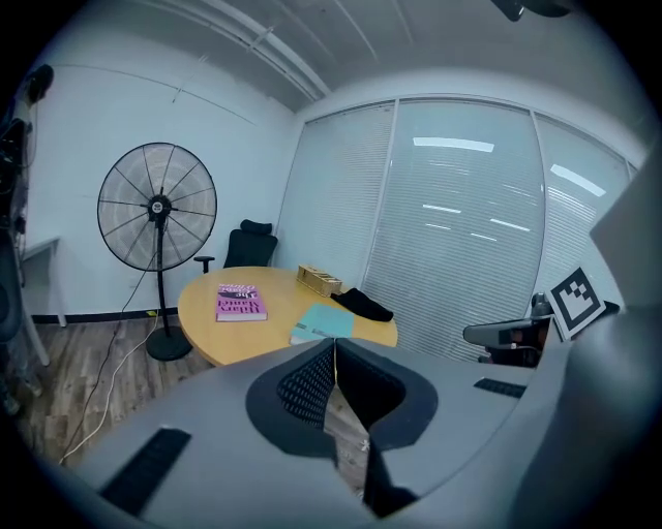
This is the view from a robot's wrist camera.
Out of pixel <277, 130> and pixel <334, 328>, the one further from the camera is pixel <277, 130>.
The distance between the lens and pixel <423, 236> is 0.874 m.
The straight-line distance between pixel <324, 211> and pixel <231, 132> is 1.250 m.
From where the picture was taken, pixel <414, 247> is about 0.905 m away.
